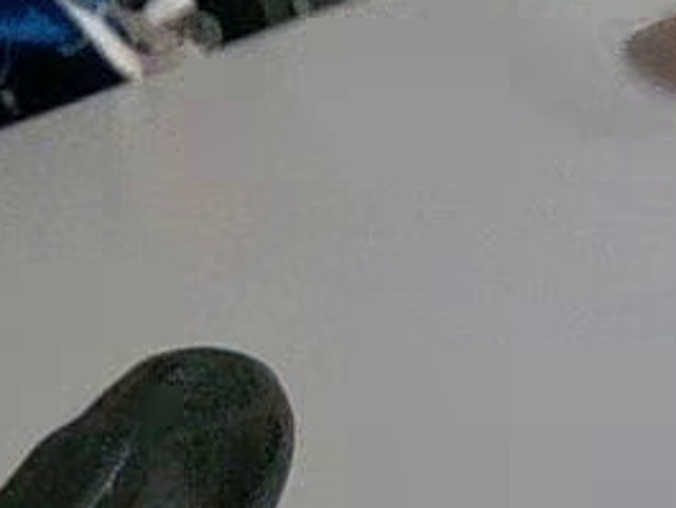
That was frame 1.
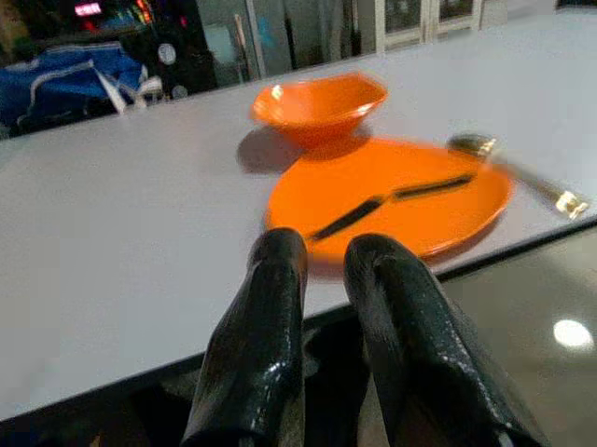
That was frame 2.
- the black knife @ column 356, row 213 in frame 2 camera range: 13.7 inches
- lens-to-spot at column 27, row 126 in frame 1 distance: 33.8 inches
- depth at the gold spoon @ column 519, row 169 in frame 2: 15.0 inches
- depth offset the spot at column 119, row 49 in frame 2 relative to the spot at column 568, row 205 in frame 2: 21.1 inches
